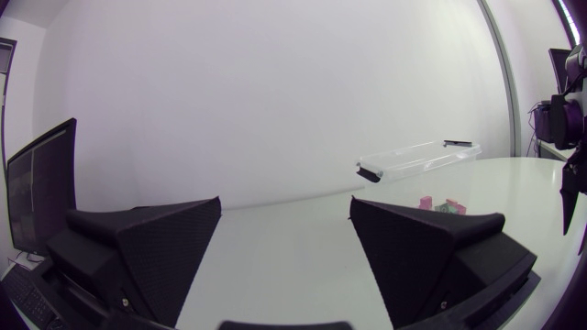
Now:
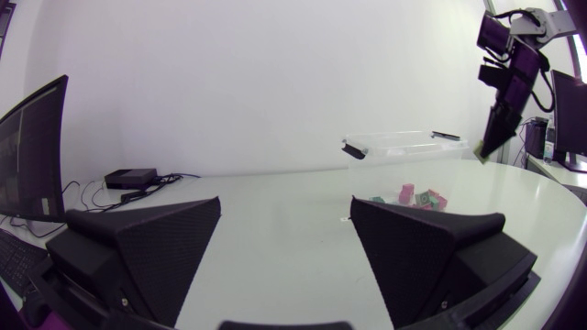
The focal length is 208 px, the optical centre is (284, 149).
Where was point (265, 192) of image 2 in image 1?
[284, 221]
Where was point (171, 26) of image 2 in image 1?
[175, 61]
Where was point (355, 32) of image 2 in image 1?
[356, 51]
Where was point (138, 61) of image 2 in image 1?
[146, 98]
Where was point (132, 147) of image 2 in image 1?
[147, 183]
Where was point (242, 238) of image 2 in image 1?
[265, 269]
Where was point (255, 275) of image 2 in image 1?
[280, 305]
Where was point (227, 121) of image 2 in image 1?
[240, 153]
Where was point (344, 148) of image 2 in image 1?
[359, 172]
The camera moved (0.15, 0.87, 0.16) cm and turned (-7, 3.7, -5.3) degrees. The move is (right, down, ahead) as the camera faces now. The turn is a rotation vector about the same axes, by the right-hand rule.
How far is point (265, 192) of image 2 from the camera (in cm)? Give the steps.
Same point in image 1: (284, 221)
Lens distortion: small
With the camera's turn undone = (284, 221) rotated by (7, -3.7, 5.3) degrees = (265, 193)
Disparity in y = 193 - 192 = 1 px, too small to triangulate
Depth by eye ≈ 62.6 cm
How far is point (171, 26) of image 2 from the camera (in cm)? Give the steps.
Same point in image 1: (175, 61)
Lens distortion: too large to triangulate
Depth by eye ≈ 67.0 cm
